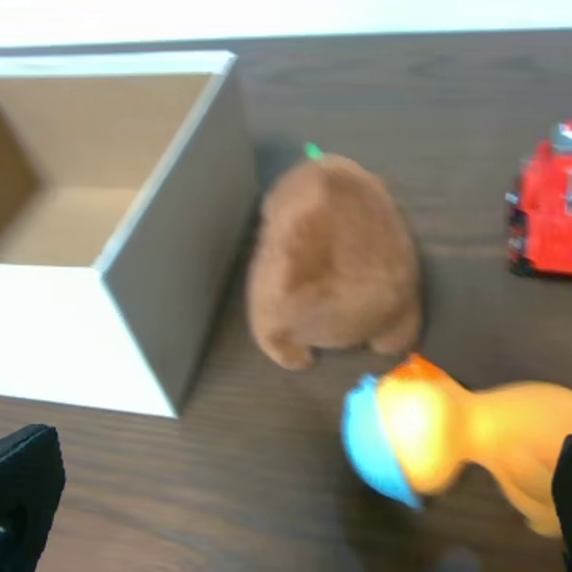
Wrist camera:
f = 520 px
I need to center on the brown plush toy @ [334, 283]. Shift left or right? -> That's right.
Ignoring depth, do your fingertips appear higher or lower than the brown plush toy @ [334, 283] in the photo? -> In the photo, the fingertips appear lower than the brown plush toy @ [334, 283].
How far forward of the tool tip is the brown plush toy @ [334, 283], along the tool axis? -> About 0.137m.
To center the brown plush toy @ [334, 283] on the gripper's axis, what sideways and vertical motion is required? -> Move the gripper 0.014m to the right and 0.024m down.
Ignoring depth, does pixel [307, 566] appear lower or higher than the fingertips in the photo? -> In the photo, pixel [307, 566] appears lower than the fingertips.
